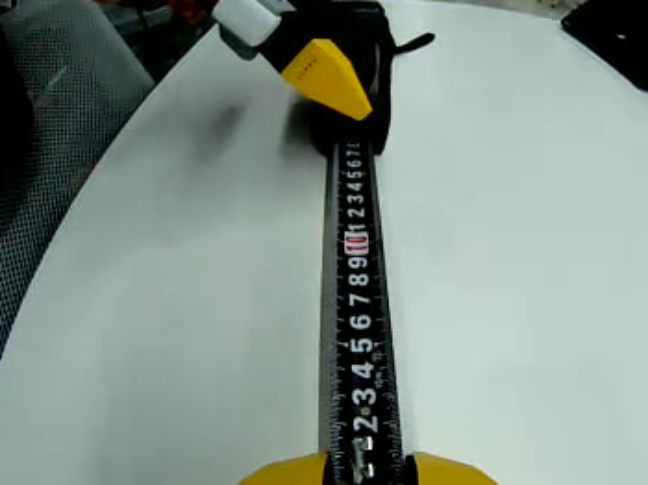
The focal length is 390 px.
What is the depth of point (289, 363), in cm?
15.1
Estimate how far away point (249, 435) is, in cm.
13.2
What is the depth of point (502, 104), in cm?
29.0
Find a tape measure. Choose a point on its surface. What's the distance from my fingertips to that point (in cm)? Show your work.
Where the fingertips would meet: pixel (383, 441), depth ≈ 12.5 cm
Tape measure: pixel (363, 443), depth ≈ 11.3 cm
Ahead = object depth − fingertip depth = 11.3 − 12.5 = -1.2 cm
Right of the fingertips ≈ -0.6 cm
Down from the fingertips ≈ -0.6 cm
Total distance = √(ahead² + right² + down²) = √((-1.2)² + (-0.6)² + (-0.6)²) = 1.5 cm
